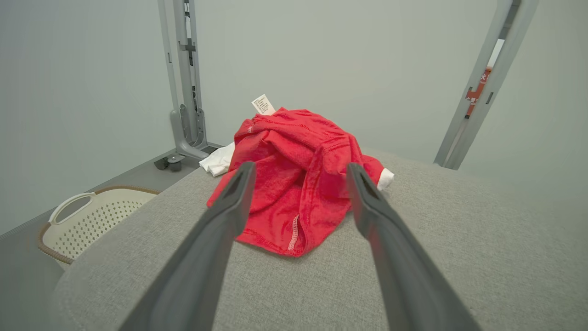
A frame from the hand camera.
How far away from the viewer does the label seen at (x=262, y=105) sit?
12.9 in
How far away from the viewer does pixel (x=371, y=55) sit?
27.4 in
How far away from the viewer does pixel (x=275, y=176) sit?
11.5 in
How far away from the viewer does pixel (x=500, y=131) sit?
25.3 in
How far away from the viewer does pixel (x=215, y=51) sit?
34.5 in
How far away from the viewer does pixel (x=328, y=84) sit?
30.6 in
